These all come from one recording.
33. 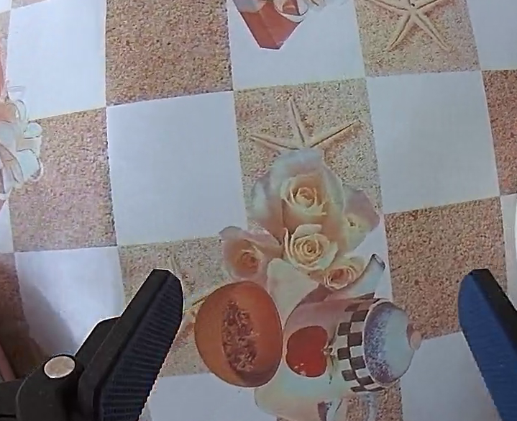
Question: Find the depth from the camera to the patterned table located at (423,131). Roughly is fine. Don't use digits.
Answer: Twenty centimetres

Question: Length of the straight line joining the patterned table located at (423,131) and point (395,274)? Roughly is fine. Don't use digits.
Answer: Seven centimetres

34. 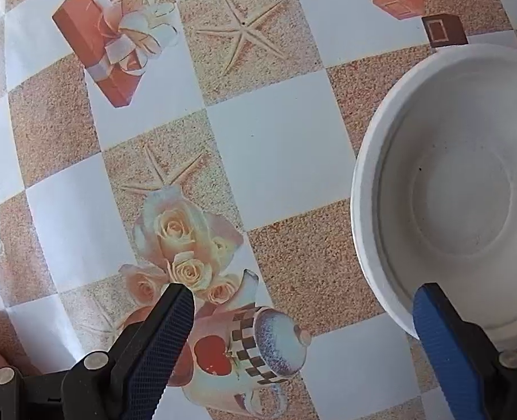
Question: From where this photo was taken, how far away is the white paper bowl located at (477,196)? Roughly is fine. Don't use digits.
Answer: Sixteen centimetres

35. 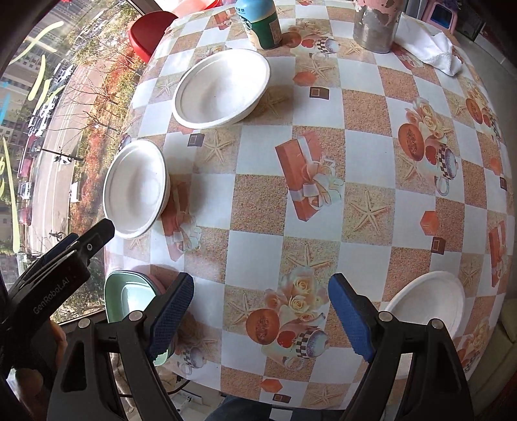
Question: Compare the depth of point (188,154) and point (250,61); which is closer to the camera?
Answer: Point (250,61)

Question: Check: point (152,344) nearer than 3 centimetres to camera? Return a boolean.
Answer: False

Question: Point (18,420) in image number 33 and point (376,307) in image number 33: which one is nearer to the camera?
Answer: Point (18,420) in image number 33

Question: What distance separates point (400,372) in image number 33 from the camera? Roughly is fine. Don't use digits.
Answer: Twenty centimetres

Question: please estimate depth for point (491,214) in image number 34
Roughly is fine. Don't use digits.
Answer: Sixteen centimetres

